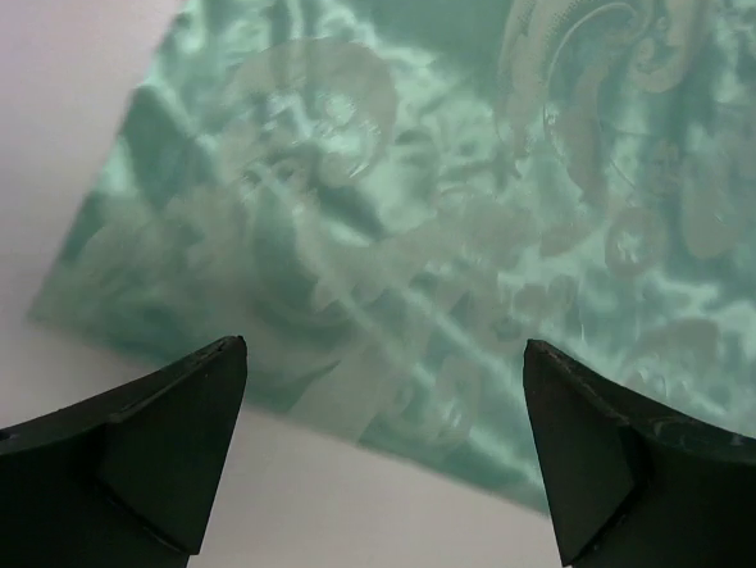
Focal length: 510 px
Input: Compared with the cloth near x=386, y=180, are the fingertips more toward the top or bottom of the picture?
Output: bottom
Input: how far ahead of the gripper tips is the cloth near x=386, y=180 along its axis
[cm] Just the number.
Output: 14.7
